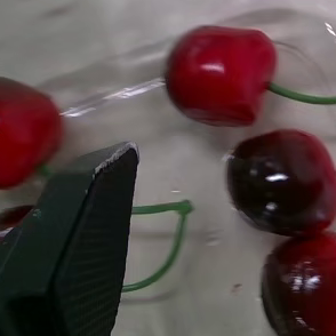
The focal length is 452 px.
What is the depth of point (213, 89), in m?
0.123
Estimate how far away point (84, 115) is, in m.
0.139
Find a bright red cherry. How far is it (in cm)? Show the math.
Pixel: (221, 75)
Opposite edges: (166, 71), (271, 80)
Apparent span = sqrt((271 - 166)**2 + (80 - 71)**2) = 105 px
True span ~ 3.1 cm
Depth = focal length * true span / apparent span = 452 * 3.1 / 105 = 13.3 cm
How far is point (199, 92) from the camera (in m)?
0.124
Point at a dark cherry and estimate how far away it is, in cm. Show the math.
Pixel: (285, 180)
Opposite edges: (270, 131), (296, 234)
Apparent span = sqrt((296 - 270)**2 + (234 - 131)**2) = 106 px
True span ~ 2.9 cm
Depth = focal length * true span / apparent span = 452 * 2.9 / 106 = 12.4 cm
